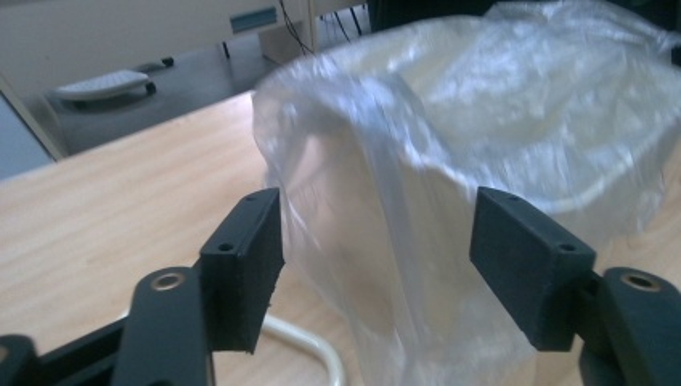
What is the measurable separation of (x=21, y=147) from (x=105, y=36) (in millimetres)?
471

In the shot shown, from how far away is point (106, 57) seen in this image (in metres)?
1.223

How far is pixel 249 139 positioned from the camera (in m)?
0.414

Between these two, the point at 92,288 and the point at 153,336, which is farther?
the point at 92,288

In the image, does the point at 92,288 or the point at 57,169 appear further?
the point at 57,169

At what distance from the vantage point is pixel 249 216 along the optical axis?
82mm

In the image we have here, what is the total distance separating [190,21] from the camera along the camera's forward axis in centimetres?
132.1

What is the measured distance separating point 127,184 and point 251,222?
349 mm

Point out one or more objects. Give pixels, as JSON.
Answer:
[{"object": "bag", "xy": [482, 103]}]

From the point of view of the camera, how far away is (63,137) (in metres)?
1.491

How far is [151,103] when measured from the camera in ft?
5.590

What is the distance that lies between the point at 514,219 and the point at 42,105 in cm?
191.2

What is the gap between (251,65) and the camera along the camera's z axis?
1988 mm

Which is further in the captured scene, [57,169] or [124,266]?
[57,169]

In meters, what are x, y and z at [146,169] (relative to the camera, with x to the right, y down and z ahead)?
(-0.213, -0.025, 0.380)

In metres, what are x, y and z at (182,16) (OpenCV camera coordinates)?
(-0.596, -0.656, 1.294)

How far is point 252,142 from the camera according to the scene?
410 mm

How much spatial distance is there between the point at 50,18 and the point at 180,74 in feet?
2.813
